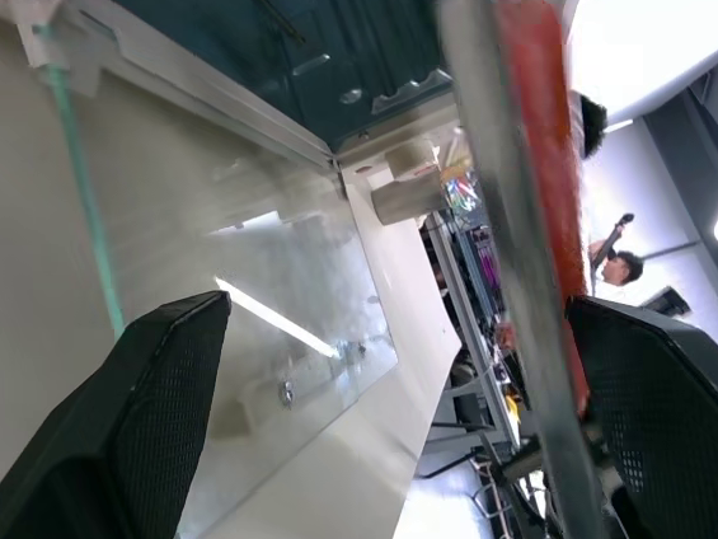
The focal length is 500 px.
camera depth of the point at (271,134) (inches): 13
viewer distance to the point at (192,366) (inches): 3
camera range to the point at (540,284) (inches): 4
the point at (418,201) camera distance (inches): 27
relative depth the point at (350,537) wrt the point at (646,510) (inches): 8
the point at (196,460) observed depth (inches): 3
